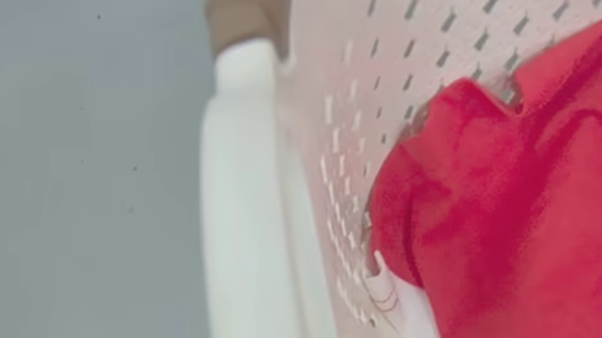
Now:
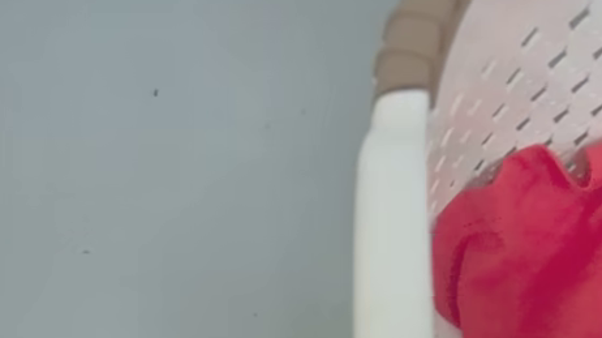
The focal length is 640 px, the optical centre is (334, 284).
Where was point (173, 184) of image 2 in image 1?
[100, 195]
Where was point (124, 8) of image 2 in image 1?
[14, 22]
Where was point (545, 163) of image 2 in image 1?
[475, 97]
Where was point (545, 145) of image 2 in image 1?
[472, 77]
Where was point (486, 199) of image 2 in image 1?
[422, 147]
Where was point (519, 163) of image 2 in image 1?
[447, 102]
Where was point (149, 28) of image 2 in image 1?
[43, 37]
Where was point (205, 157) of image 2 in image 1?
[126, 160]
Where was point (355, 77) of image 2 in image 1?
hidden
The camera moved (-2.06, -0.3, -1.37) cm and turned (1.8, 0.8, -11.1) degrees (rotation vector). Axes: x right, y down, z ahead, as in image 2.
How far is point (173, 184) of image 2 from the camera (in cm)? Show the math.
Same point in image 1: (100, 195)
Lens distortion: small
Without the rotation = (100, 195) rotated by (-1.8, -0.8, 11.1) degrees = (111, 171)
Shift in x = 111 − 173 = -62 px
Pixels from centre = 111 − 334 = -223 px
Depth = (focal length × move right − pixels from centre × move ahead) / shift = (640 × (-2.06) − (-223) × (-1.37)) / (-62) = (-1318.4 − 305.51) / (-62) = -1623.91 / (-62) = 26.2 cm
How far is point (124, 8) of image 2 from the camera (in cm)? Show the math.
Same point in image 1: (14, 22)
Lens distortion: small
Without the rotation = (14, 22) rotated by (-1.8, -0.8, 11.1) degrees = (62, -13)
Shift in x = 62 − 124 = -62 px
Pixels from centre = 62 − 334 = -272 px
Depth = (focal length × move right − pixels from centre × move ahead) / shift = (640 × (-2.06) − (-272) × (-1.37)) / (-62) = (-1318.4 − 372.64) / (-62) = -1691.04 / (-62) = 27.3 cm
